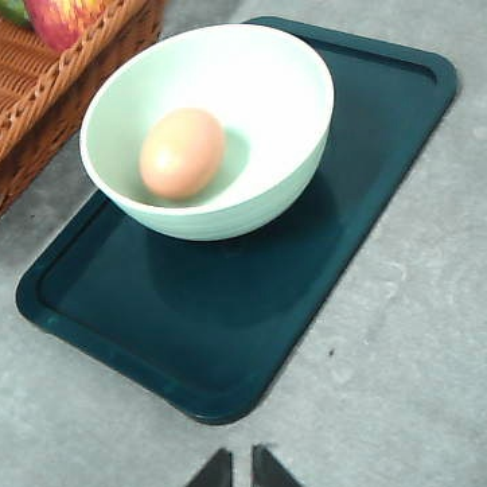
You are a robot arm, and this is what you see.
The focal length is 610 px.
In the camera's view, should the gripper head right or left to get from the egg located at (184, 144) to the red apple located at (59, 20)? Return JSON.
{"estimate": "left"}
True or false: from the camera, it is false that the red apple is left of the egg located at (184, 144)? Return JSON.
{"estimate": "false"}
